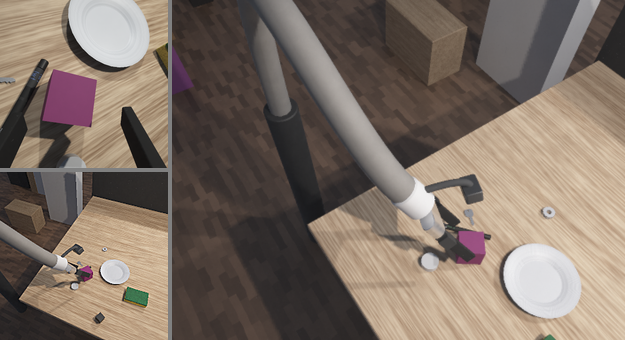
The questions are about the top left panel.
how far is point 33,89 from the block located at 69,99 in real life
Measure in millimetres. Number only.
63

Can you tell how far the block located at 69,99 is from the camera in millimetres? Number only.
139

How far into the scene is the marker located at 27,90, counting from the camera in millimetres? Number only.
170

Give me the depth of the plate located at 110,30. Measure in millimetres. Number only.
245

How far is it from the marker located at 27,90 over to the plate located at 110,30 in millimetres? Number only.
175

What is the distance between the camera and point 83,23 in millimetres? Number only.
223

I wonder if point 88,157 is further away from the camera than point 83,58. Answer yes or no.
No

does point 75,100 sit further than 200 mm away from the lens
Answer yes or no.
No

